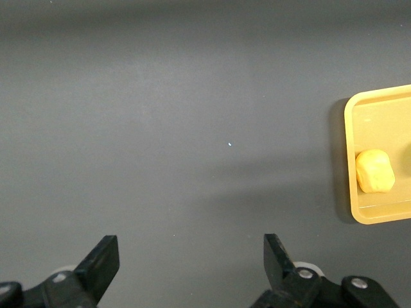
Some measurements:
Input: How far must you still advance to be level with the potato at <375, 171>? A rough figure will do. Reply in plain English.
Output: Depth-wise, along the approach, the potato at <375, 171> lies in front of the fingers by 0.30 m.
Input: The potato at <375, 171> is the target. How far do I shift sideways and vertically to align? A rough figure will do. Reply in plain English.
Output: Before approaching the potato at <375, 171>, the arm must first move 0.33 m to the right and 0.01 m up.
